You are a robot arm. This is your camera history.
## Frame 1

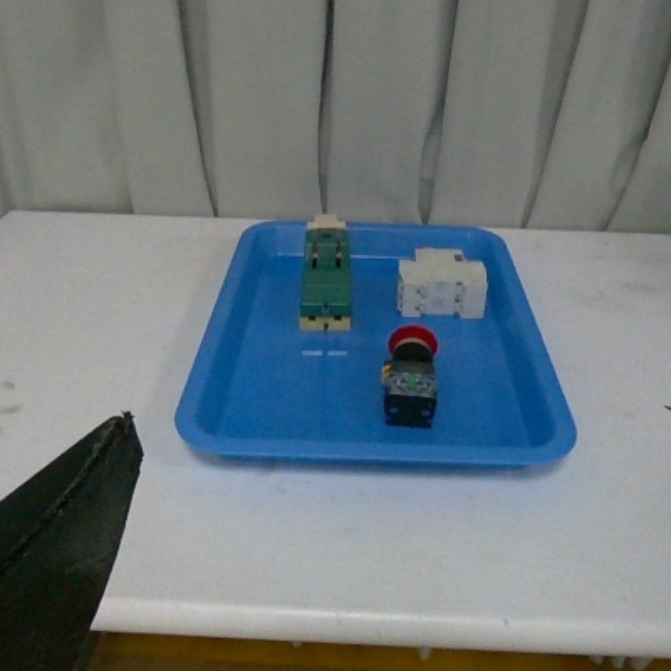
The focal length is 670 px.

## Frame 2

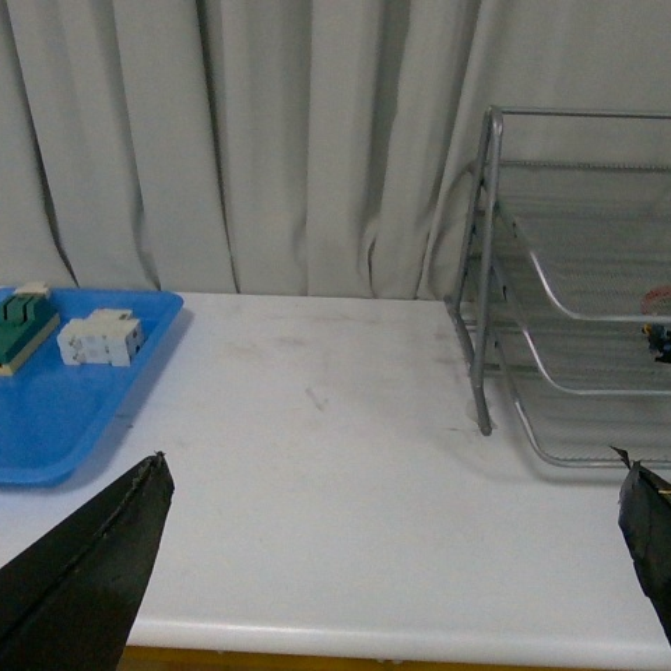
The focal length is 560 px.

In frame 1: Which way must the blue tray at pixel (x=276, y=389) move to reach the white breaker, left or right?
Right

